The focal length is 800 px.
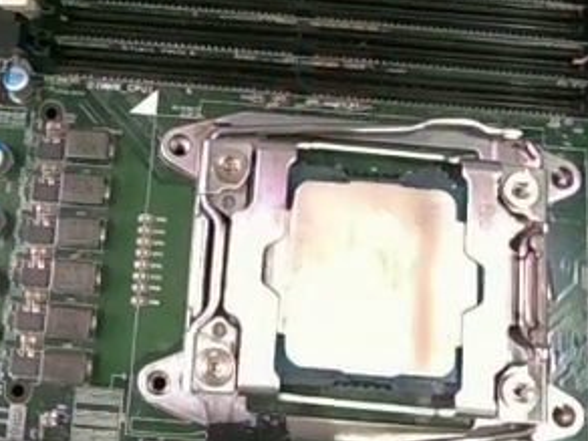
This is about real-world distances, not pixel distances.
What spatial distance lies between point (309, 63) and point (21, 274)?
0.086 m

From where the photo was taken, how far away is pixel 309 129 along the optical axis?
19.3 cm

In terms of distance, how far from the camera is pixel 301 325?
0.184m

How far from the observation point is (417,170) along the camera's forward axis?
197 millimetres

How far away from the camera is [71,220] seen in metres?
0.180

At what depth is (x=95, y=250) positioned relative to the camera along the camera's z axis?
0.612 feet

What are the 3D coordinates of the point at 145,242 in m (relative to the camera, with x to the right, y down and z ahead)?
(-0.035, 0.005, 0.188)

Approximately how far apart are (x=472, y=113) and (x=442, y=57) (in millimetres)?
16

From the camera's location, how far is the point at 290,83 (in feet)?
0.637

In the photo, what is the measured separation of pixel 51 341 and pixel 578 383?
123mm

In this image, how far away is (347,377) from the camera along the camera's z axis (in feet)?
0.620

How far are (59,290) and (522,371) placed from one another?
0.107 metres

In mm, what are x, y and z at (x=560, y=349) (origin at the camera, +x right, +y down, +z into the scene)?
(62, 30, 199)

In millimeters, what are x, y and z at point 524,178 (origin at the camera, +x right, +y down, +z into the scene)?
(54, -10, 196)

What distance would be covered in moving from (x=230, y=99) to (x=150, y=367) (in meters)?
0.067

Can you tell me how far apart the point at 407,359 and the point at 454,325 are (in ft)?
0.044

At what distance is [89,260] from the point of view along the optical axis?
18.2cm

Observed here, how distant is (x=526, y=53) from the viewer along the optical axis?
203 millimetres
